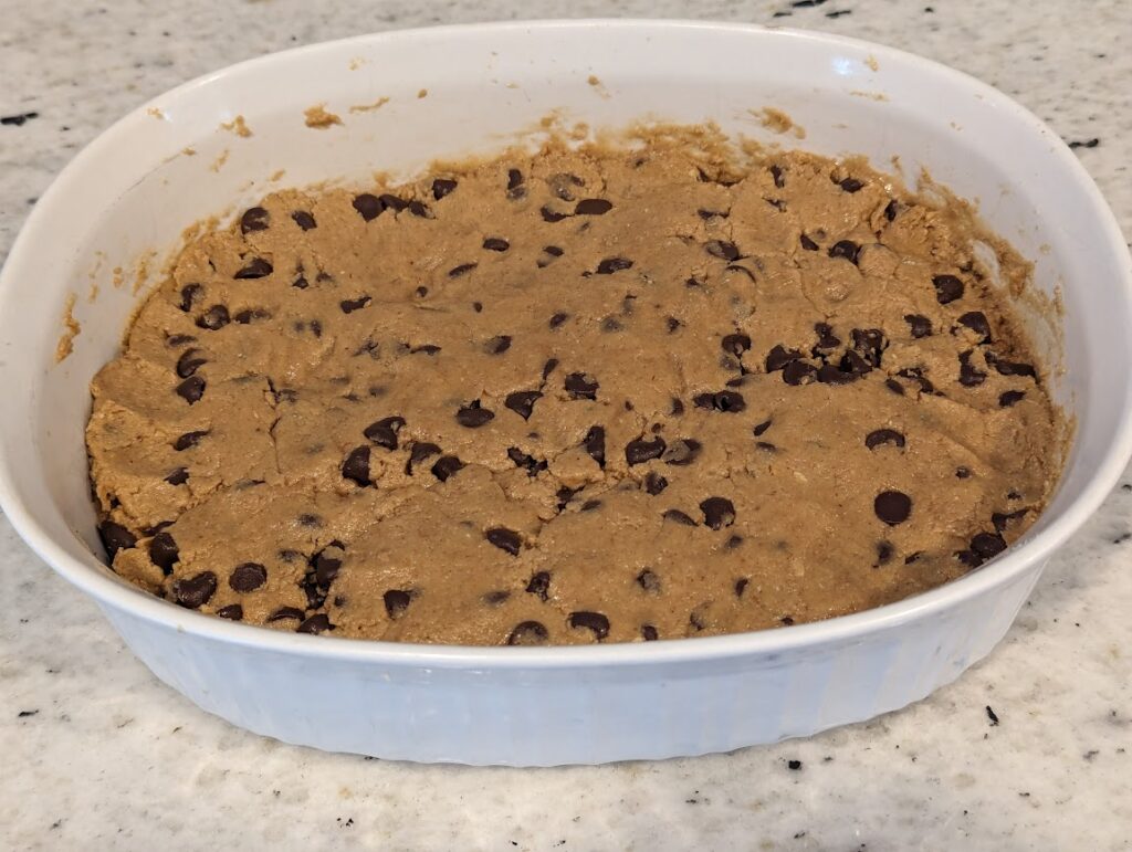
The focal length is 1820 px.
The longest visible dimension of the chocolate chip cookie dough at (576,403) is 24.5 centimeters.
